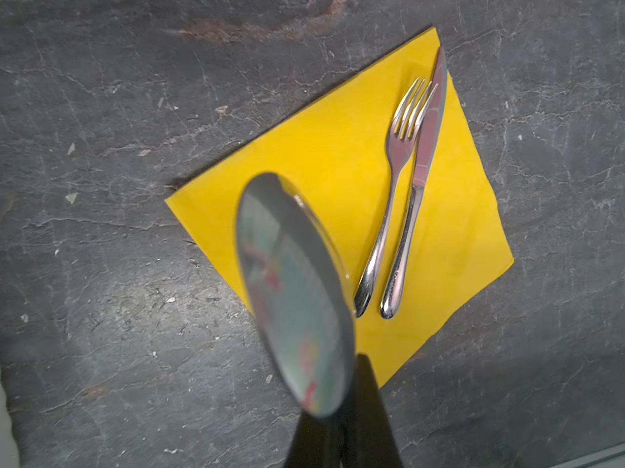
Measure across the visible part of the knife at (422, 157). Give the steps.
Actual span ≈ 18.3 cm
Edges: (386, 319), (445, 61)
Apparent span = sqrt((445 - 386)^2 + (319 - 61)^2) = 265 px
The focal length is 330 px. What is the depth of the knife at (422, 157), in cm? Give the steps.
Depth = focal length * actual span / apparent span = 330 * 18.3 / 265 = 22.8 cm
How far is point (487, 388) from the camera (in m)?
0.32
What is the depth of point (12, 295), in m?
0.17
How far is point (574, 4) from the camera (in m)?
0.26
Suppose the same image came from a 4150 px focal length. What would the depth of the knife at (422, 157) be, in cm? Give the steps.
Depth = focal length * actual span / apparent span = 4150 * 18.3 / 265 = 286.6 cm
